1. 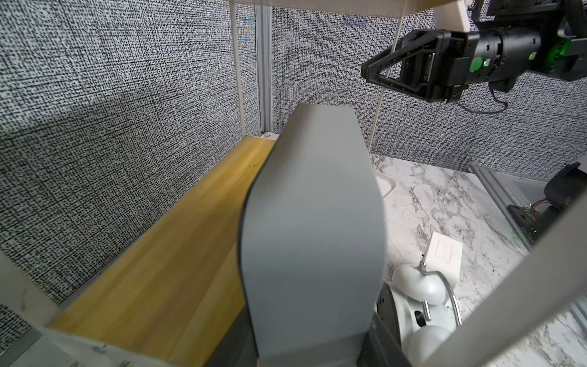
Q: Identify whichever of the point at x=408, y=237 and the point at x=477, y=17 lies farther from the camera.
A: the point at x=408, y=237
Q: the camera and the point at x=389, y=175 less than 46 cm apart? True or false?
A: false
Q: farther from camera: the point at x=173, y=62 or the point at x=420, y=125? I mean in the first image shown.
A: the point at x=420, y=125
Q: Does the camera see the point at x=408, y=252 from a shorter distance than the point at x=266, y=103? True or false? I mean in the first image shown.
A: true
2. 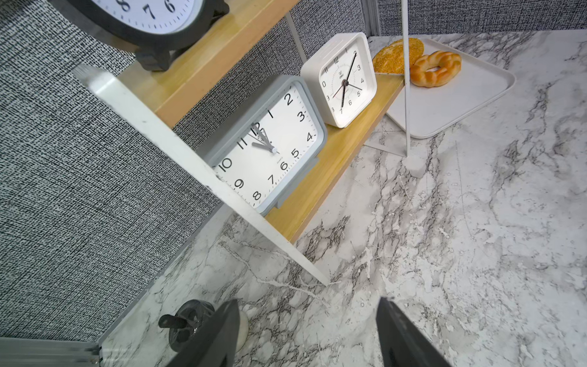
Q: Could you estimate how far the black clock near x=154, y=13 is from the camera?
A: 16.2 cm
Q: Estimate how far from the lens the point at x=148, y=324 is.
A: 46.8 cm
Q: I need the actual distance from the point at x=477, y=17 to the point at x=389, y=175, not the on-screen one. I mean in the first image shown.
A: 38.3 cm
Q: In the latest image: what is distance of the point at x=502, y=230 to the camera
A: 28.9 cm
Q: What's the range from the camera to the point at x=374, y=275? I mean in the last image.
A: 32.9 cm
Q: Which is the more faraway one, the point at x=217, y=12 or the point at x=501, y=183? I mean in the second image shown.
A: the point at x=501, y=183
